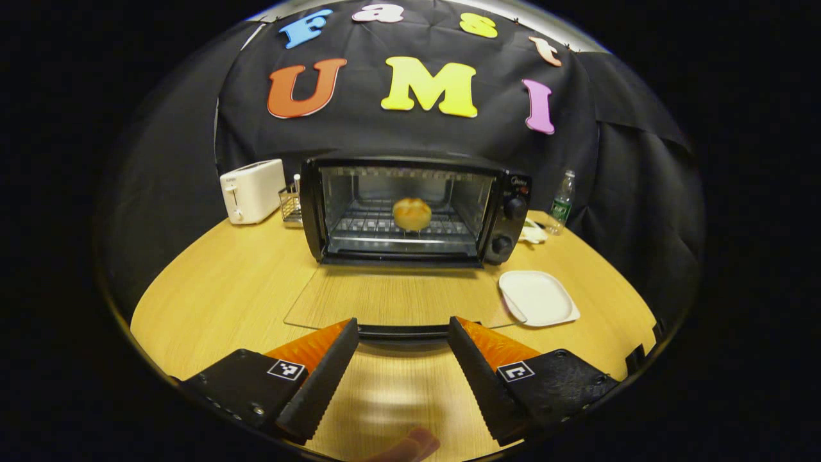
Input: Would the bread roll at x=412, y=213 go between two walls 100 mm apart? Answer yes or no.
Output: Yes.
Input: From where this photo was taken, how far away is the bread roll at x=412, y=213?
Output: Roughly 0.331 m.
